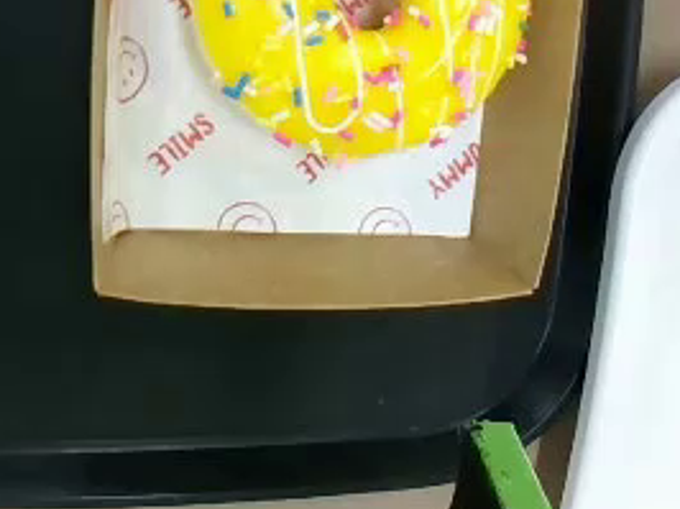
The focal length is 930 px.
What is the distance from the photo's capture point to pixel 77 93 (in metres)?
0.247

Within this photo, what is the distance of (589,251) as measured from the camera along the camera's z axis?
30.7 cm

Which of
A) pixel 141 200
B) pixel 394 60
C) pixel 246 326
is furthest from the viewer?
pixel 246 326

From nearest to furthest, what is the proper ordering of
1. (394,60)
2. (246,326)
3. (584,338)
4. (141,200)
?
(394,60)
(141,200)
(246,326)
(584,338)

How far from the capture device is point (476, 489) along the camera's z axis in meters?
0.129

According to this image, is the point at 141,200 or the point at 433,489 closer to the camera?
the point at 141,200

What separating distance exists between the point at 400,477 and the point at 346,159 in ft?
0.378

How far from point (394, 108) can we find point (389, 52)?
0.015m

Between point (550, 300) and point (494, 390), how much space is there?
36 mm

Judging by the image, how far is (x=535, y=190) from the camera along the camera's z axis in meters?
0.270

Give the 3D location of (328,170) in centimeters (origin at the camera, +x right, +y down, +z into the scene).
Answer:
(-0.3, -2.5, 27.3)

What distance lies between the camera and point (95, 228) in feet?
0.779

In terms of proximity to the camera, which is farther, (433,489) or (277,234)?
(433,489)

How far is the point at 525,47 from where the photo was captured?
0.871 feet

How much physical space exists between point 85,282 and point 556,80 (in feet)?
0.488

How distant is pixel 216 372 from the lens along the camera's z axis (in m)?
0.281

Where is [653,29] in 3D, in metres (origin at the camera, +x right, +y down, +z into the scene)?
(0.108, -0.074, 0.297)

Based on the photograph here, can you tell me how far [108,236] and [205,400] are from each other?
64mm

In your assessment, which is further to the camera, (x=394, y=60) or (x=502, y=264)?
(x=502, y=264)

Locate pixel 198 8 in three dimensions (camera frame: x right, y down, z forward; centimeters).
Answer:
(-3.7, -6.4, 23.2)

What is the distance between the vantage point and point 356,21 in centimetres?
26.3

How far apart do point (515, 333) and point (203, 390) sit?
10.6 centimetres

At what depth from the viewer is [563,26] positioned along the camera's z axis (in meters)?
0.256
